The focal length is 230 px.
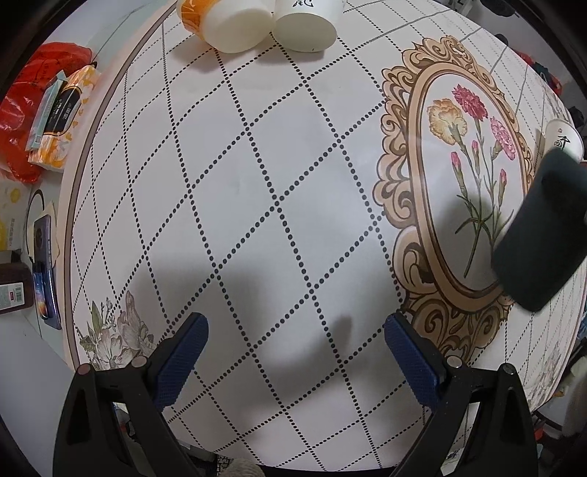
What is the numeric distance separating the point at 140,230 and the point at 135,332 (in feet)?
0.474

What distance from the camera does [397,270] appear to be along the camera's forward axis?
0.757ft

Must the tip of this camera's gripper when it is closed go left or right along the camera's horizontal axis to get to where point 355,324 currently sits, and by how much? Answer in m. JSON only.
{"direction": "right", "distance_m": 0.067}

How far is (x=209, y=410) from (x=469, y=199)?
456 millimetres

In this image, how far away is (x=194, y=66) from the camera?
0.235 m

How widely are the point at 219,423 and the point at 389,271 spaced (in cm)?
31.3

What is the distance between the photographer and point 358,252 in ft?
0.762

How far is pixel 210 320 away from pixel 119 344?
187mm

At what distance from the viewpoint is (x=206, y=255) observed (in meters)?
0.238

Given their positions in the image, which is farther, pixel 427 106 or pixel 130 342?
pixel 130 342

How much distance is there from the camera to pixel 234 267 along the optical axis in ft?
0.778

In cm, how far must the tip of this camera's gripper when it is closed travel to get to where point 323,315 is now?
11.5

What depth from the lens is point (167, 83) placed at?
0.237 m

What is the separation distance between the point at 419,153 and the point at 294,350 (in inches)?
10.85

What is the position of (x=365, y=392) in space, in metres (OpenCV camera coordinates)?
(0.089, 0.183, 0.234)

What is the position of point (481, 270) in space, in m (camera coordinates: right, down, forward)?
(0.249, 0.030, 0.224)

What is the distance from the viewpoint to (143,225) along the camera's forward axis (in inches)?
9.49

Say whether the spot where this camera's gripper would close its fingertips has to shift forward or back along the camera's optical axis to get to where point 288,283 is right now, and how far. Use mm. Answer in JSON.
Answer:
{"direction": "forward", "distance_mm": 105}

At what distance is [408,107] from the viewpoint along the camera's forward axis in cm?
22.6

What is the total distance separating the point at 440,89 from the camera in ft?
0.725

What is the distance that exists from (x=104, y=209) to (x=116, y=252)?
72 millimetres

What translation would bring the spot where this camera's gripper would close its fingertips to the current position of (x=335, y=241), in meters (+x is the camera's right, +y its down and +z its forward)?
(0.042, -0.041, 0.102)

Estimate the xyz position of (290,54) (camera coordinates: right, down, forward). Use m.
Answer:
(-0.007, -0.272, 0.230)
